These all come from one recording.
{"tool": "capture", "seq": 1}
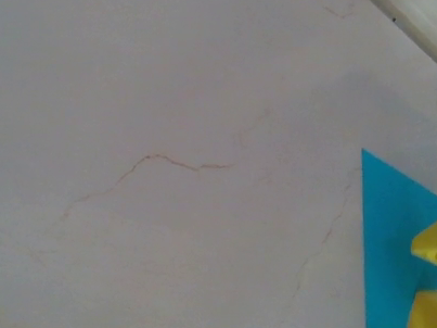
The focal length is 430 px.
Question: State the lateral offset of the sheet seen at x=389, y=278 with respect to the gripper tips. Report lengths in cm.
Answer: 19.2 right

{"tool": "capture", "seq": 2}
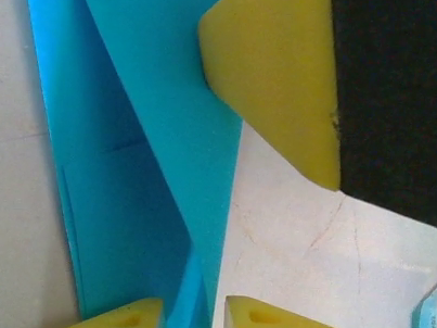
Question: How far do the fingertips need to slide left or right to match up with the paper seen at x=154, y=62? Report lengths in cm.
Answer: 0.8 left

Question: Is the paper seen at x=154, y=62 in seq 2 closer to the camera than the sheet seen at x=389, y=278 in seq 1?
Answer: Yep

